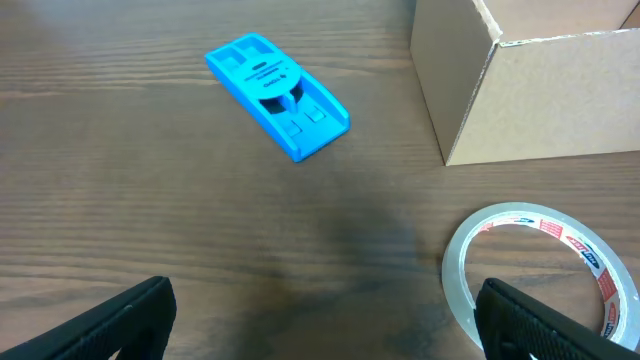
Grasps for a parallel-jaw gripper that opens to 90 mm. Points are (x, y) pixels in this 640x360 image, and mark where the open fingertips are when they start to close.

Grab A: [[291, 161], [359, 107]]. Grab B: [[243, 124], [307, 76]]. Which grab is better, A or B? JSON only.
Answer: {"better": "B", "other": "off_balance"}

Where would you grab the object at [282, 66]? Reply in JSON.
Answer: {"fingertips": [[238, 132], [311, 71]]}

